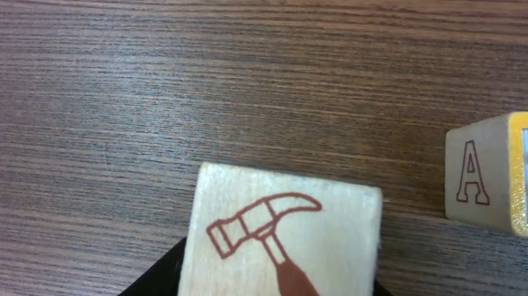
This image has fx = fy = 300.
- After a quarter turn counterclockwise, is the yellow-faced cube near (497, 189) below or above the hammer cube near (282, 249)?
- Above.
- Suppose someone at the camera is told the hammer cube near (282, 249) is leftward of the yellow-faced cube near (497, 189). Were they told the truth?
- Yes.
